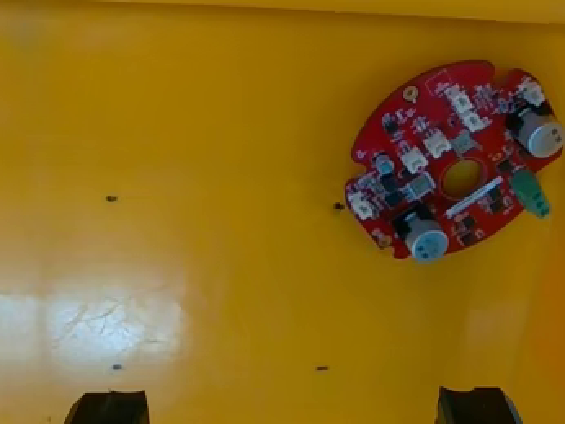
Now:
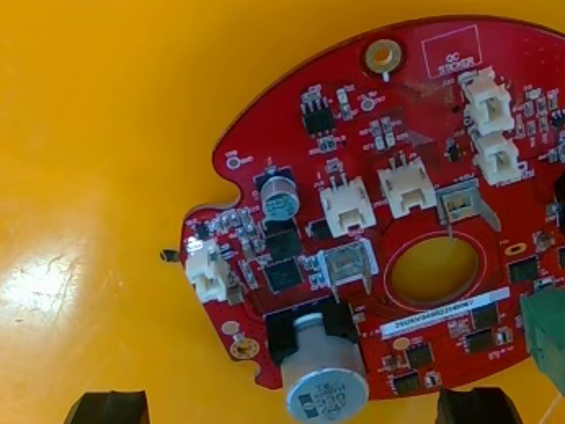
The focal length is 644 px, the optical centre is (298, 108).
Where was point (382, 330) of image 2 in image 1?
[447, 213]
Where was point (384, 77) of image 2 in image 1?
[413, 101]
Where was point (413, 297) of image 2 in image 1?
[457, 193]
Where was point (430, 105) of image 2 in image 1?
[436, 106]
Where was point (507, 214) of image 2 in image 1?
[485, 143]
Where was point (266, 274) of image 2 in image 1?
[386, 201]
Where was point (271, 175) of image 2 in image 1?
[377, 155]
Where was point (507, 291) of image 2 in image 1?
[500, 178]
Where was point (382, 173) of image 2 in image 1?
[425, 141]
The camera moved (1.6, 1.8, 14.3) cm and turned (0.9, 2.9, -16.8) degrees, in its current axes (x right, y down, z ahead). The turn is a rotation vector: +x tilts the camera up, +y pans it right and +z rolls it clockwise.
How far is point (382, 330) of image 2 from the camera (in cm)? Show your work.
Match in image 1: (447, 213)
Lens distortion: small
Corrected for the turn = (447, 213) rotated by (-0.9, -2.9, 16.8) degrees = (376, 256)
Disparity in y = 256 - 330 = -74 px
Pixels from centre = 256 - 108 = 148 px
Depth = (focal length · move down - pixels from centre · move ahead) / disparity = (644 · 1.8 - 148 · 14.3) / (-74) = (1159.2 - 2116.4) / (-74) = -957.2 / (-74) = 12.9 cm
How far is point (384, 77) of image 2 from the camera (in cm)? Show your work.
Match in image 1: (413, 101)
Lens distortion: small
Corrected for the turn = (413, 101) rotated by (-0.9, -2.9, 16.8) degrees = (376, 140)
Disparity in y = 140 - 77 = 63 px
Pixels from centre = 140 - 108 = 32 px
Depth = (focal length · move down - pixels from centre · move ahead) / disparity = (644 · 1.8 - 32 · 14.3) / 63 = (1159.2 - 457.6) / 63 = 701.6 / 63 = 11.1 cm
